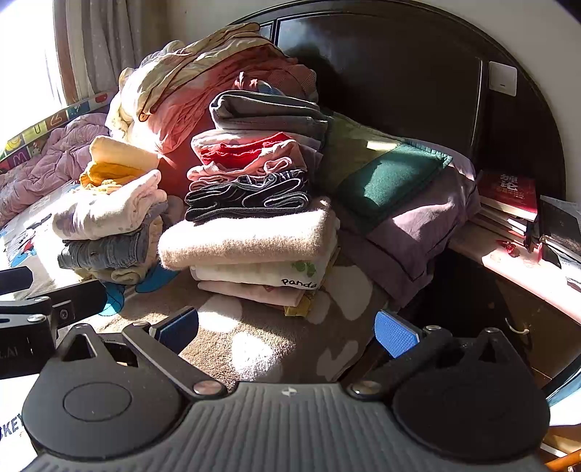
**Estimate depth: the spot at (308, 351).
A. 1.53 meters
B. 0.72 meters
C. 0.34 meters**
C.

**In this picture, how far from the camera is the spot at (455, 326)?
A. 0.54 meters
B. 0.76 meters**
A.

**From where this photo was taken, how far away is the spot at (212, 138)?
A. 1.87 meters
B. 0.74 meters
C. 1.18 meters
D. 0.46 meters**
D.

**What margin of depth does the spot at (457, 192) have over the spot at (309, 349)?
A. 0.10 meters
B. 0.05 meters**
A.

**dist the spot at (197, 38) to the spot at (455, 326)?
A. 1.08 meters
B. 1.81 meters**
B.

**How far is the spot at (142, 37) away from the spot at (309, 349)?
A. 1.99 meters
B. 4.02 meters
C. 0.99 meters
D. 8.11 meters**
A.

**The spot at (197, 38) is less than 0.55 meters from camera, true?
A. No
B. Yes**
A.

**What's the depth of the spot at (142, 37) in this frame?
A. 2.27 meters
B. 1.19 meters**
B.

